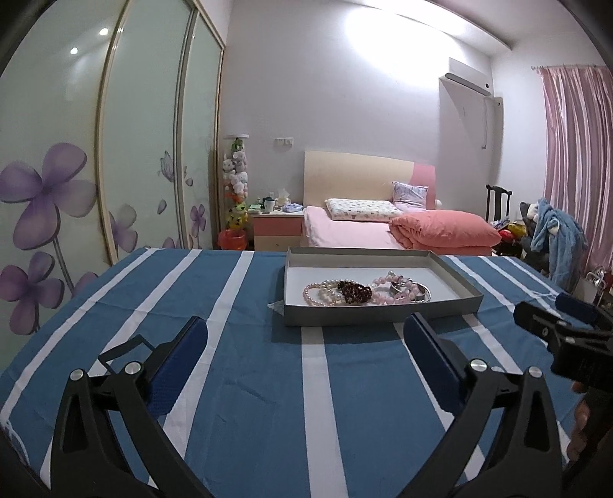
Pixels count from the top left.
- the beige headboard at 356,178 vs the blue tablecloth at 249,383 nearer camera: the blue tablecloth
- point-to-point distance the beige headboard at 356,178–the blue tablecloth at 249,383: 2.28 meters
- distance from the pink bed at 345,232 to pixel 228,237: 1.03 meters
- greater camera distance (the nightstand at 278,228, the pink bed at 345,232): the nightstand
